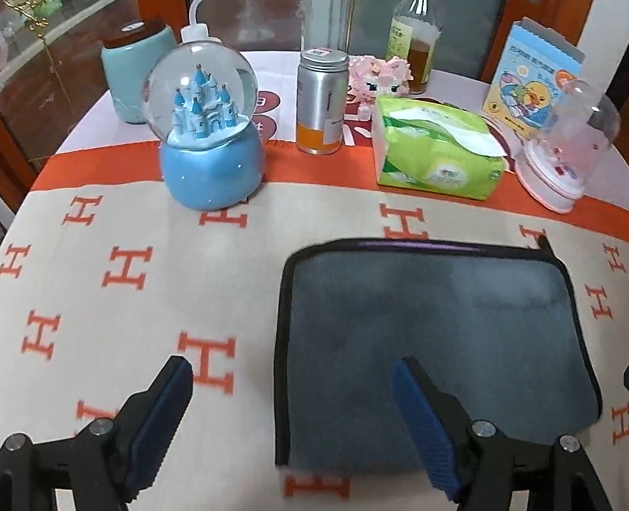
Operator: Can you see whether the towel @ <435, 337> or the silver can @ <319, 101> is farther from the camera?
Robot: the silver can
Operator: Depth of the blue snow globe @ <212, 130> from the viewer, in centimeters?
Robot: approximately 25.8 cm
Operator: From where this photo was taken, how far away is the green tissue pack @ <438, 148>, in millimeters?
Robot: approximately 293 mm
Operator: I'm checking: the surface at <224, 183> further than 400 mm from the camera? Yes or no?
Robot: no
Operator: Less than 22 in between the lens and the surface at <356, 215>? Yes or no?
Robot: yes
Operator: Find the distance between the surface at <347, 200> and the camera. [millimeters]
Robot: approximately 324 mm
